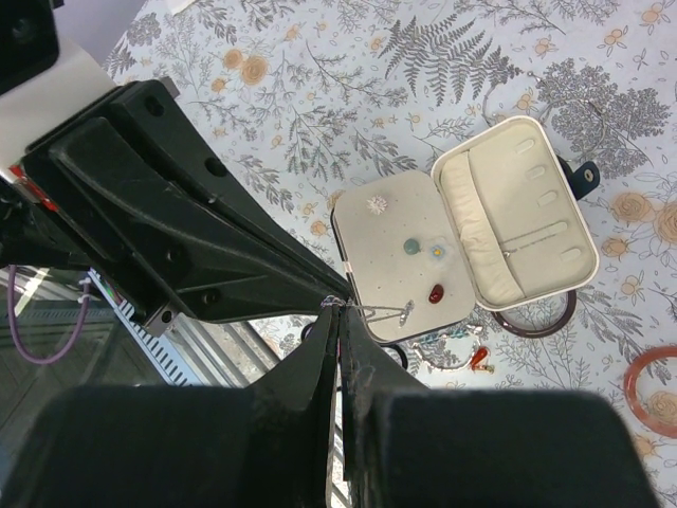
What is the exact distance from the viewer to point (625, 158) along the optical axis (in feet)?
1.24

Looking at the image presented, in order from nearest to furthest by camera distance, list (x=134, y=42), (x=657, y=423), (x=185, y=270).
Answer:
(x=185, y=270), (x=657, y=423), (x=134, y=42)

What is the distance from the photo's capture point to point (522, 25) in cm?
42.3

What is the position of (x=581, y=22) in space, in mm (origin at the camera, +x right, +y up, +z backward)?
(236, 233, -404)

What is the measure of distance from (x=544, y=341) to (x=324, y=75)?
381 millimetres

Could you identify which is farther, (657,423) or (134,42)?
(134,42)

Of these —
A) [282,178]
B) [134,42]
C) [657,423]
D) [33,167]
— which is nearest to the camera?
[33,167]

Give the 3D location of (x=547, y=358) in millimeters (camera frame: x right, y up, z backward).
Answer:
(191, -93, -383)

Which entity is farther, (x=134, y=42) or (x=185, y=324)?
(x=134, y=42)

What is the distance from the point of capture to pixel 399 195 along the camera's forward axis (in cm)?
40.7

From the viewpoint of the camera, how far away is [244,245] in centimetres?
16.6

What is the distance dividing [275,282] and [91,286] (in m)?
0.54

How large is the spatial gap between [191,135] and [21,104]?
0.195 ft

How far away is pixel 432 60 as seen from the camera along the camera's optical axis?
17.79 inches

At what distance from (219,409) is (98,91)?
0.595ft

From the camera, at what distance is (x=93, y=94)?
167 millimetres

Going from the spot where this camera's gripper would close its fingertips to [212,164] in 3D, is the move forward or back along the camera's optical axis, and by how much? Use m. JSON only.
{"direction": "forward", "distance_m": 0.027}

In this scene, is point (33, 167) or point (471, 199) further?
point (471, 199)

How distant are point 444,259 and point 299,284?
24.5cm

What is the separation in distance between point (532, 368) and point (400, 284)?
14.8 centimetres

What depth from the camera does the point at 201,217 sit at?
0.16 m

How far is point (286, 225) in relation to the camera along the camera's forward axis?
49.2 cm

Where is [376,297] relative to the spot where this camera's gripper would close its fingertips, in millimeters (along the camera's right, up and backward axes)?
(33, -18, -243)

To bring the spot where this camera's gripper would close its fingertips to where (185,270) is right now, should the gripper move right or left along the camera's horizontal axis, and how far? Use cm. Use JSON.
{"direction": "left", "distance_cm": 7.0}

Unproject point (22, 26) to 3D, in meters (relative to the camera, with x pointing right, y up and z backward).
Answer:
(-0.108, 0.079, -0.139)

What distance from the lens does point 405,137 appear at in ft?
1.49

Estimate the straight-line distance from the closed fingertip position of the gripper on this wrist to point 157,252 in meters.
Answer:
0.09
